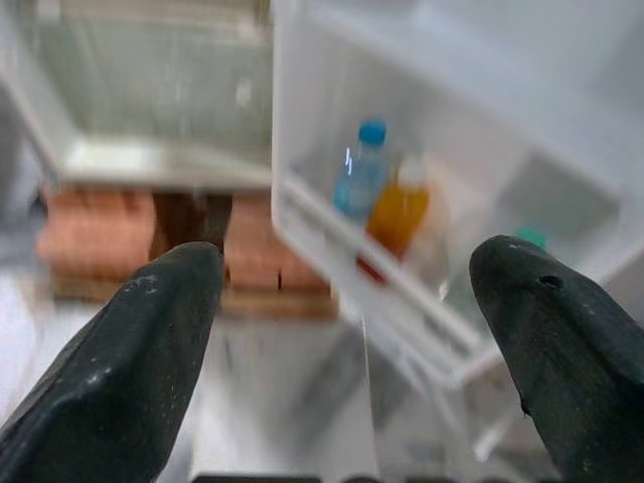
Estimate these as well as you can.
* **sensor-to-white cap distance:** 43.3 cm
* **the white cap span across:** 2.9 cm
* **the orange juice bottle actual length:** 10.0 cm
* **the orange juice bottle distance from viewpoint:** 45.5 cm
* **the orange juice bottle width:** 5.3 cm
